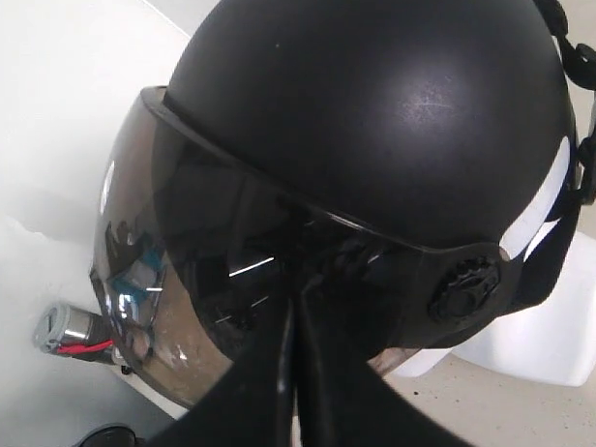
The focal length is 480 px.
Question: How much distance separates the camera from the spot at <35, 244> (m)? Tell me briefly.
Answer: Somewhere near 1.026 m.

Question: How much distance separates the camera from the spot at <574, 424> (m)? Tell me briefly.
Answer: Somewhere near 0.426 m.

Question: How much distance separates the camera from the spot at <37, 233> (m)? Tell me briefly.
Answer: Somewhere near 1.017 m.

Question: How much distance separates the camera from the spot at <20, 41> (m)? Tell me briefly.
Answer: Somewhere near 0.826 m.

